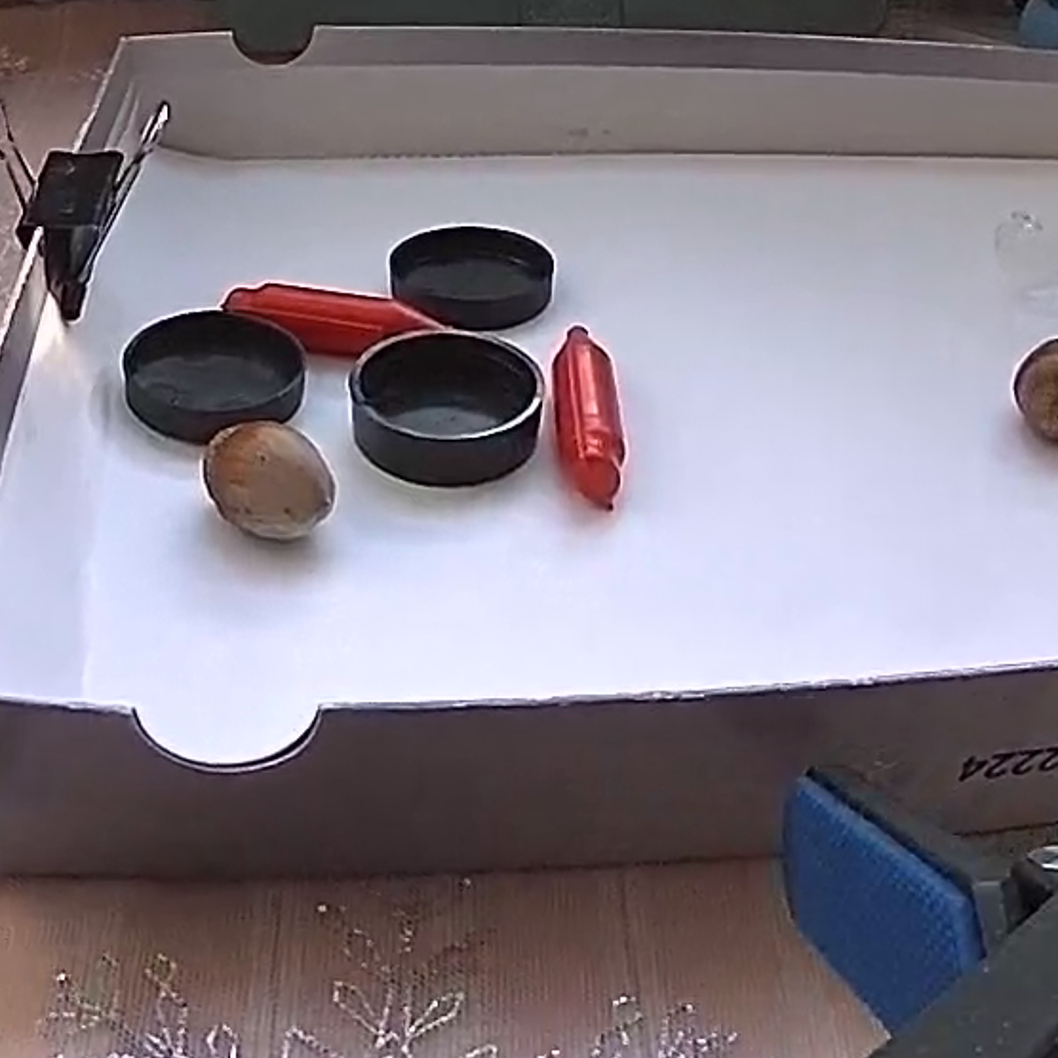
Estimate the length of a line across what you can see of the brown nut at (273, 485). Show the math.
Physical size ≈ 2.1 cm
Edge pixels: (221, 433), (315, 527)
Apparent size = √((315 − 221)² + (527 − 433)²) = 133 px
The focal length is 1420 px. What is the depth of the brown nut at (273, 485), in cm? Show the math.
Distance from the camera = focal length × physical size / apparent size = 1420 × 2.1 / 133 = 22.4 cm
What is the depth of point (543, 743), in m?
0.160
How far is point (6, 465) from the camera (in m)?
0.209
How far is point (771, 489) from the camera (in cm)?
24.2
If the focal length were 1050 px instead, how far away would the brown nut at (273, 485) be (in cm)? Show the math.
Distance from the camera = focal length × physical size / apparent size = 1050 × 2.1 / 133 = 16.6 cm
